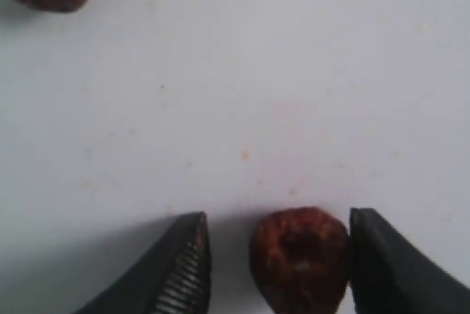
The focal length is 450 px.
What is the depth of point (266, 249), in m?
0.106
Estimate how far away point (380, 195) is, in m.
0.129
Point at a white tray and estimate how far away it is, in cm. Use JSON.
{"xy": [247, 69], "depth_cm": 11.3}
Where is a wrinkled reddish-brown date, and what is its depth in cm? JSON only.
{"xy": [300, 246], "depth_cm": 10.7}
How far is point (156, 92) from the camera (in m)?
0.111
